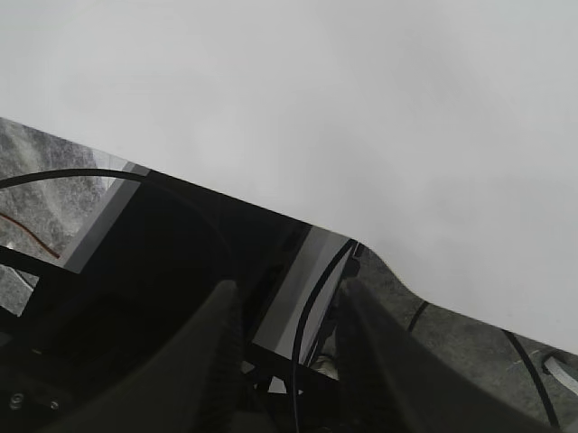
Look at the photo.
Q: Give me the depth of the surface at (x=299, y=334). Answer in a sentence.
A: The estimated depth of the surface at (x=299, y=334) from the camera is 305 millimetres.
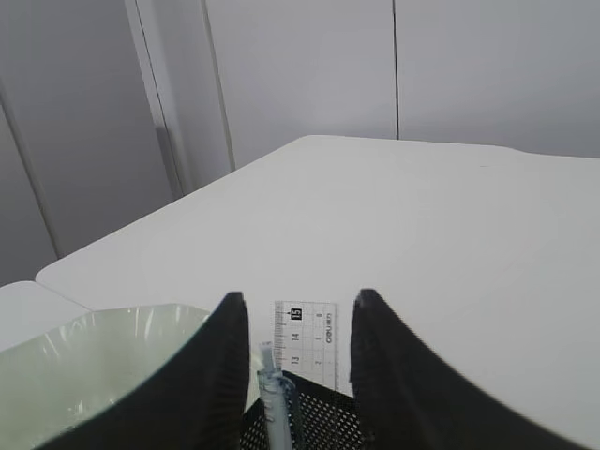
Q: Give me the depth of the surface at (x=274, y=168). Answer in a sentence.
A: The estimated depth of the surface at (x=274, y=168) from the camera is 836 millimetres.
